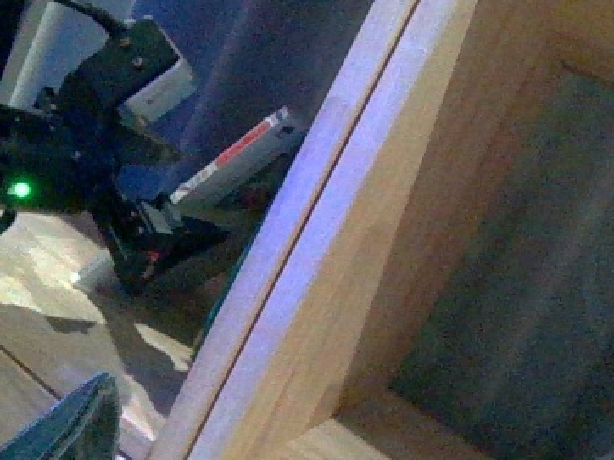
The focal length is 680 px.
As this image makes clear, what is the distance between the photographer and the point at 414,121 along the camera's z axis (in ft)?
1.107

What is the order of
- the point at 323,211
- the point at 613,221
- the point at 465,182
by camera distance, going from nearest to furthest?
1. the point at 323,211
2. the point at 465,182
3. the point at 613,221

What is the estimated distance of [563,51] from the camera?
0.485 m

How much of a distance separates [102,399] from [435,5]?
26.6cm

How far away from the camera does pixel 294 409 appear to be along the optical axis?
16.65 inches

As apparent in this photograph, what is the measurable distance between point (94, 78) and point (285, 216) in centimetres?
14.9

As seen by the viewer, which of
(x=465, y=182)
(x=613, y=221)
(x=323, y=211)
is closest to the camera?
(x=323, y=211)

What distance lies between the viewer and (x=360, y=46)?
0.323m

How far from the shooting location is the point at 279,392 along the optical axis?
0.378 metres

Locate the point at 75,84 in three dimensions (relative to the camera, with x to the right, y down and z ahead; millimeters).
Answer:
(-133, -84, 395)

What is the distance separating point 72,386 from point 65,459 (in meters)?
0.339

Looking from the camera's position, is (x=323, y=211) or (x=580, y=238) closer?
(x=323, y=211)

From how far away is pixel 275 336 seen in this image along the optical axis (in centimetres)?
33.8

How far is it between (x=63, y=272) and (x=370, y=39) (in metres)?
0.321

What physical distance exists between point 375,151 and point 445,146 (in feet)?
0.305

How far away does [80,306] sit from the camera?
48.4 cm

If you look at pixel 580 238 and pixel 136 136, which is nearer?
pixel 136 136

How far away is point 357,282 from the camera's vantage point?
38.8 centimetres

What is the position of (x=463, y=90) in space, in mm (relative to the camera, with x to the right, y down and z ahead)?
(88, -78, 376)

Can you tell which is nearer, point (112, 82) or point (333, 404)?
point (112, 82)

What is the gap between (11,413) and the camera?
1.365 feet

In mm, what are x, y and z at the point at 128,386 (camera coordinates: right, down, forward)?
(-110, 97, 421)

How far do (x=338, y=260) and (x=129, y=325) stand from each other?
0.705 ft
